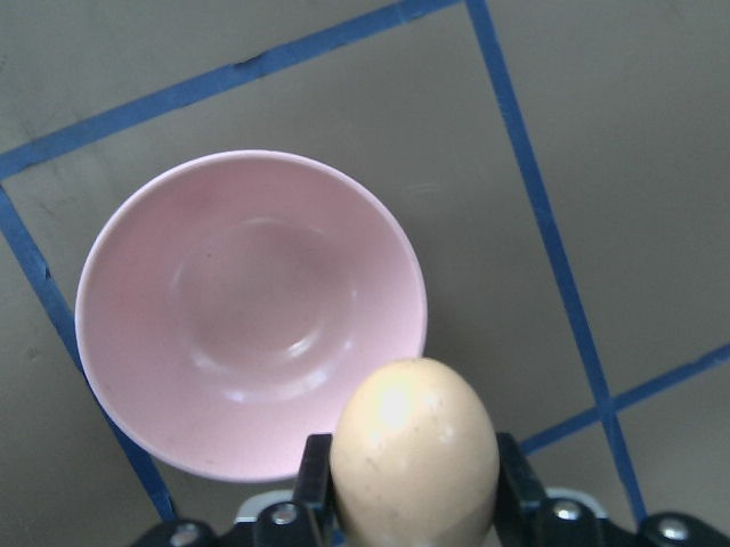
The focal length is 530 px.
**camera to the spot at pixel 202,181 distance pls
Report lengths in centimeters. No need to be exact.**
21 centimeters.

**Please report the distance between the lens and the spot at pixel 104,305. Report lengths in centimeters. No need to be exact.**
21 centimeters.

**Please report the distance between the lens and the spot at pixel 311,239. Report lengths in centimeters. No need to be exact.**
25 centimeters.

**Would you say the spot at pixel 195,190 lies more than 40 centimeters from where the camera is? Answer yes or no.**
No.

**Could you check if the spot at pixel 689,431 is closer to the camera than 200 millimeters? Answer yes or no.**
No.

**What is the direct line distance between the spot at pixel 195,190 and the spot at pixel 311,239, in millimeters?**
58 millimeters.

